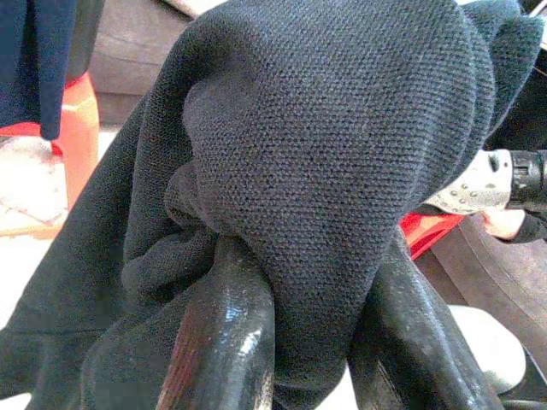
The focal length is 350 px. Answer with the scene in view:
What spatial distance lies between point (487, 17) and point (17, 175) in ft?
3.33

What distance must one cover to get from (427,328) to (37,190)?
0.99m

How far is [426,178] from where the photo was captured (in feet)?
0.21

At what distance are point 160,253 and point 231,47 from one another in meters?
0.07

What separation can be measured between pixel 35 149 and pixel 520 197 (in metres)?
1.02

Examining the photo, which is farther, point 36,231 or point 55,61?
point 36,231

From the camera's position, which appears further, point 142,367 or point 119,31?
point 119,31

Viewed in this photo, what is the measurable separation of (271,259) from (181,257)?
43 mm

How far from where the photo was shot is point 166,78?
0.10 metres

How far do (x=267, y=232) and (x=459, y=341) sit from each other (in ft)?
0.12

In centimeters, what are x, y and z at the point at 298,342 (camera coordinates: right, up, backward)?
(0.3, -2.6, -6.5)

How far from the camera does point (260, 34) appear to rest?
0.07m

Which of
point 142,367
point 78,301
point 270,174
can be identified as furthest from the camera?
point 78,301

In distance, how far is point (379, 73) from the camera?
62 mm

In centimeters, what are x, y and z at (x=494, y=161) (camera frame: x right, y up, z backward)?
(16.5, 3.5, -26.8)

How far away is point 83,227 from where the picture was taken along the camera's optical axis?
0.14 metres

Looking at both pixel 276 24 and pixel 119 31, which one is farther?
pixel 119 31

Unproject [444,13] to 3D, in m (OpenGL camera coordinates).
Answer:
(0.029, 0.034, -0.061)

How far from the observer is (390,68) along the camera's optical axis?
0.06m

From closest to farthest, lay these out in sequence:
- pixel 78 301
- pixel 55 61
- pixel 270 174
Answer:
pixel 270 174 → pixel 78 301 → pixel 55 61

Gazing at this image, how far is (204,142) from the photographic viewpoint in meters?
0.07

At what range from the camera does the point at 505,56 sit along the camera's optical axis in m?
0.07

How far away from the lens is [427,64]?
6.0 cm
